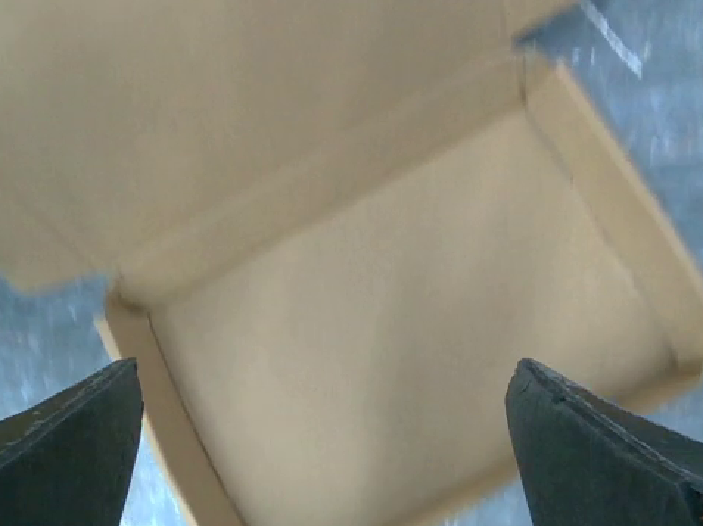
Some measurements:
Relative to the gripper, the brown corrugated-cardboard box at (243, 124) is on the left.
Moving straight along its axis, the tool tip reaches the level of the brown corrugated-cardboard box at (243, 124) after 0.118 m.
